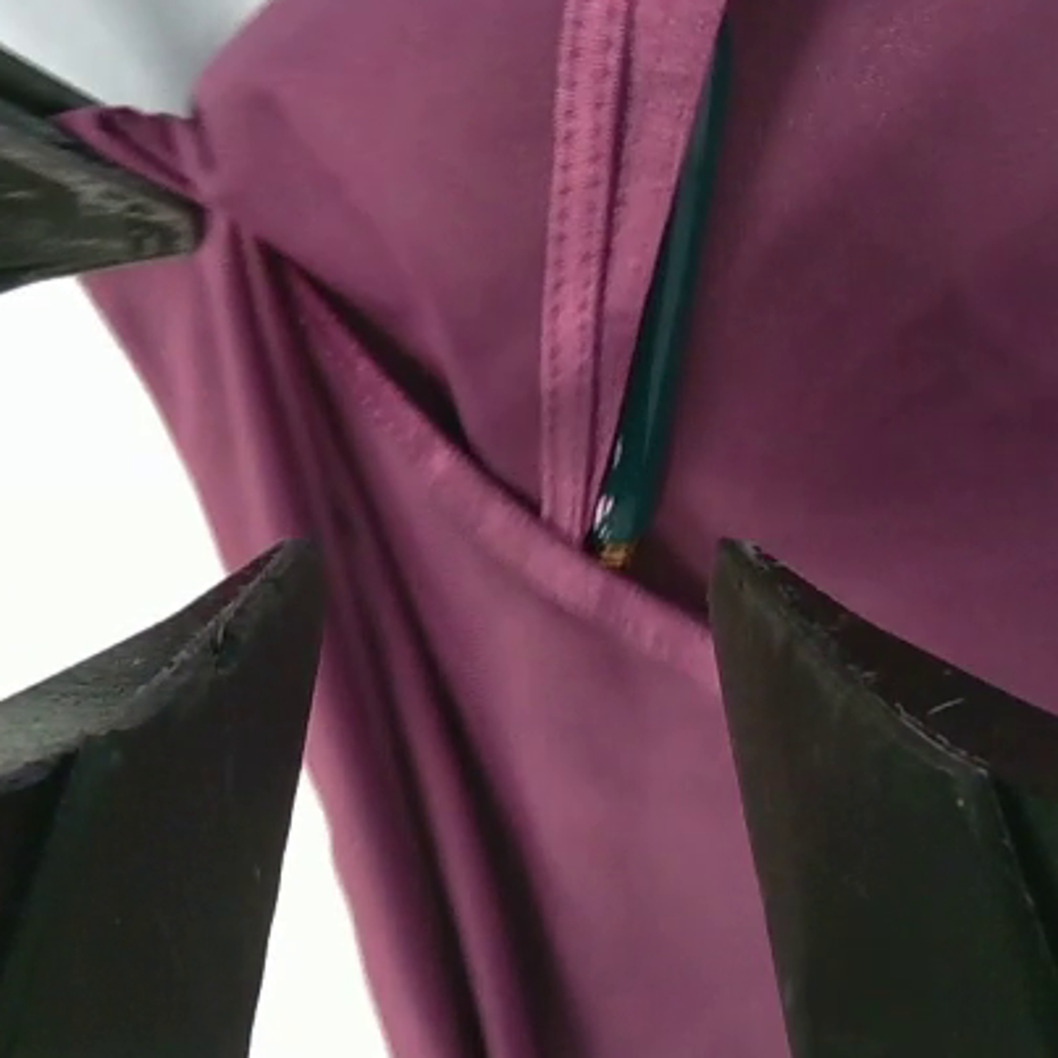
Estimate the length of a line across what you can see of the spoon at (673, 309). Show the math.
True size ≈ 7.5 cm
Endpoints: (610, 565), (726, 101)
Apparent size = √((726 − 610)² + (565 − 101)²) = 478 px
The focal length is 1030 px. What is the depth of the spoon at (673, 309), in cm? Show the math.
Depth = focal length × true size / apparent size = 1030 × 7.5 / 478 = 16.2 cm
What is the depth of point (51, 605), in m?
0.261
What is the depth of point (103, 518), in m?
0.243
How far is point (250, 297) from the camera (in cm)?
18.8
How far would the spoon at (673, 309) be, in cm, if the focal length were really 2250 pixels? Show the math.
Depth = focal length × true size / apparent size = 2250 × 7.5 / 478 = 35.3 cm
